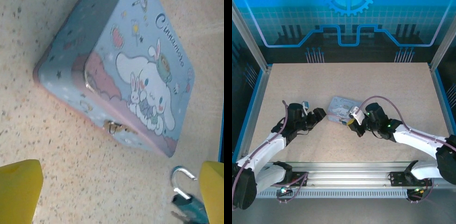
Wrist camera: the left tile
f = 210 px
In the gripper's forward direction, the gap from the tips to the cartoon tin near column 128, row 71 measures 10.4cm.
